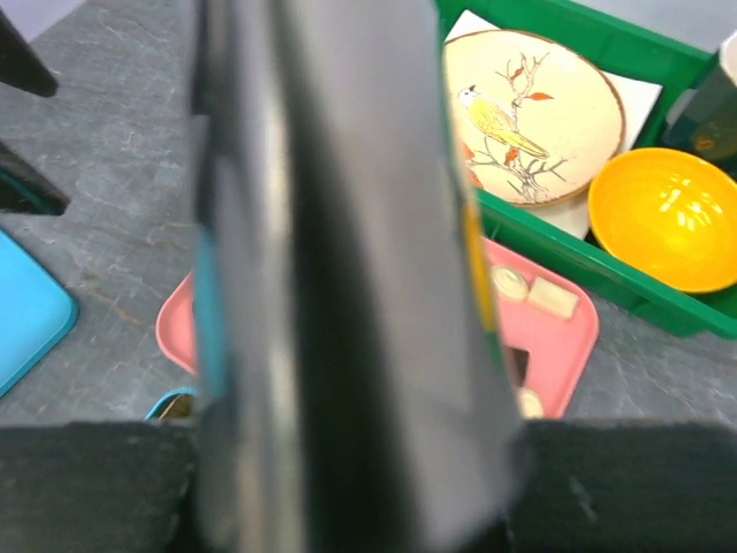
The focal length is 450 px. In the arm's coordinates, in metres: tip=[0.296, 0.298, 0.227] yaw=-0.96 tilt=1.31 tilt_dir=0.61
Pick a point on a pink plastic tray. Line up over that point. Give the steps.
Pink plastic tray: at (559, 345)
Spot straight below the gripper: (369, 422)
Offset right in the image ~ 0.149 m
Offset up in the image ~ 0.057 m
Image right, in the arm's axes = (cos(yaw), sin(yaw)) = (cos(-0.96), sin(-0.96)) = (0.574, -0.819)
Image up, in the arm's axes = (-sin(yaw), cos(yaw)) = (0.819, 0.574)
Move = offset right * image right + offset up * image up = 0.149 * (0.574, -0.819) + 0.057 * (0.819, 0.574) = (0.132, -0.089) m
New position = tip + move = (0.296, 0.298) + (0.132, -0.089) = (0.428, 0.209) m
Length of the move = sqrt(0.132**2 + (-0.089)**2) = 0.159 m
Lined up to begin with (within 0.02 m)? 0.159 >= 0.02, so no
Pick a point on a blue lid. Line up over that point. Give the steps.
Blue lid: at (39, 311)
Spot straight below the gripper: (369, 422)
Offset right in the image ~ -0.278 m
Offset up in the image ~ 0.092 m
Image right, in the arm's axes = (cos(yaw), sin(yaw)) = (cos(-0.96), sin(-0.96)) = (0.574, -0.819)
Image up, in the arm's axes = (-sin(yaw), cos(yaw)) = (0.819, 0.574)
Move = offset right * image right + offset up * image up = -0.278 * (0.574, -0.819) + 0.092 * (0.819, 0.574) = (-0.084, 0.280) m
New position = tip + move = (0.296, 0.298) + (-0.084, 0.280) = (0.212, 0.578) m
Length of the move = sqrt((-0.084)**2 + 0.280**2) = 0.292 m
Lined up to begin with (within 0.02 m)? 0.292 >= 0.02, so no
